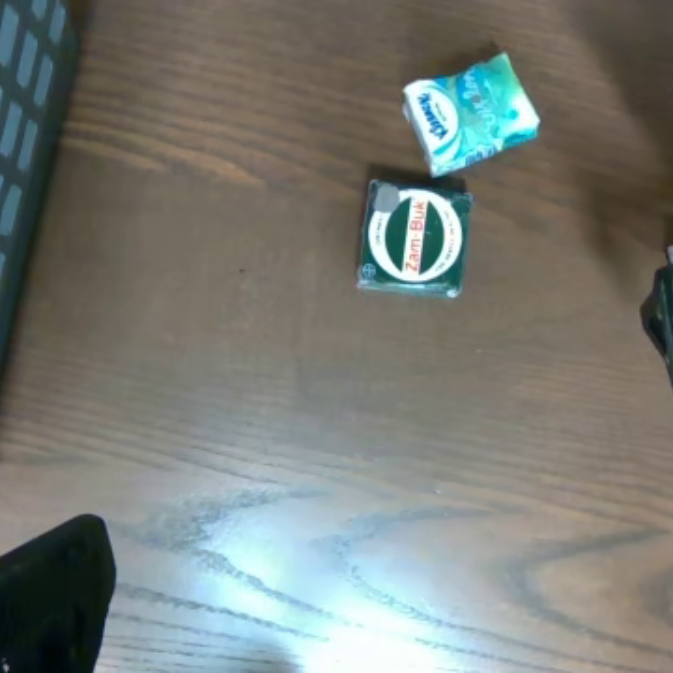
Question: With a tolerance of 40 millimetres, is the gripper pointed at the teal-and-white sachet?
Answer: no

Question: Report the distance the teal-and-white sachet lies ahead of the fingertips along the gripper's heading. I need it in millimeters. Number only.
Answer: 309

